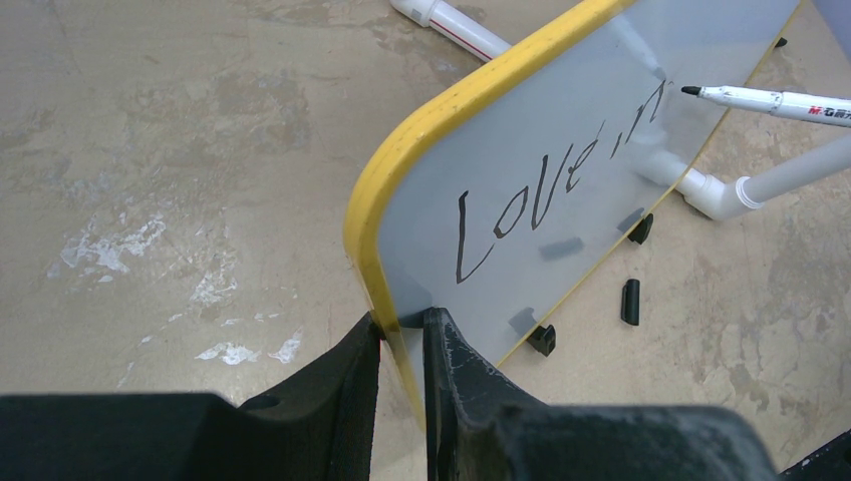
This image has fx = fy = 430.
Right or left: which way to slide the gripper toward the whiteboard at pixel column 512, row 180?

right

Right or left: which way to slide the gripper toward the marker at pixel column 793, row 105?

right

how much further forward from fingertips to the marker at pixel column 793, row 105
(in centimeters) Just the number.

7.2

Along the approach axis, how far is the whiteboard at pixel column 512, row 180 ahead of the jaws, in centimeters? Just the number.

1.7

